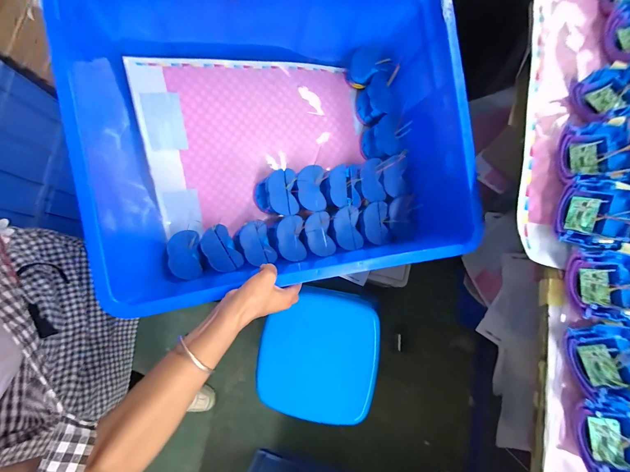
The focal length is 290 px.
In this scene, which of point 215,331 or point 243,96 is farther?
point 243,96

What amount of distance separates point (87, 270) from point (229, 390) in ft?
2.62

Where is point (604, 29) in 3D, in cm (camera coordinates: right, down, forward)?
(42.7, -30.5, 42.5)

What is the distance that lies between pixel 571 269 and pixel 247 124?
0.61m

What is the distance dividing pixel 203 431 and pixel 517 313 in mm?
1103

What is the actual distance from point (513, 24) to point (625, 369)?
1.12 meters

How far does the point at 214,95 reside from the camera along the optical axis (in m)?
0.60

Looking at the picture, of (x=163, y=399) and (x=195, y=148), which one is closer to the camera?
(x=163, y=399)

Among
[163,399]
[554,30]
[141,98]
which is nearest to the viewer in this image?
[163,399]

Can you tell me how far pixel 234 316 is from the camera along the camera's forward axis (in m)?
0.36

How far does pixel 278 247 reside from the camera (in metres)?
0.62

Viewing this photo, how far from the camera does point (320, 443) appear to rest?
1058 mm

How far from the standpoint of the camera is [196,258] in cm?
58.0

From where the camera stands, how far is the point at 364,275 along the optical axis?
0.83m

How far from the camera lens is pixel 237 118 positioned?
2.028ft

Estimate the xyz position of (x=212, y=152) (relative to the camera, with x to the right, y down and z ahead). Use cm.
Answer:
(-22.1, -17.9, 62.0)

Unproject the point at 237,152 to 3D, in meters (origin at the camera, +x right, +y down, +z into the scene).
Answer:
(-0.171, -0.185, 0.636)

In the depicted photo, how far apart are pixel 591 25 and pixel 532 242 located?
0.36 m

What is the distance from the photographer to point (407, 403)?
110.1 cm

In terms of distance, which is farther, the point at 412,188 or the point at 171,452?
the point at 171,452

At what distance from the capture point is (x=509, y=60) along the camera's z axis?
1.08m

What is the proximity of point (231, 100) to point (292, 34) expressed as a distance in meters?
0.18

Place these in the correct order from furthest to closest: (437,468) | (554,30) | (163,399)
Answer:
(437,468), (554,30), (163,399)
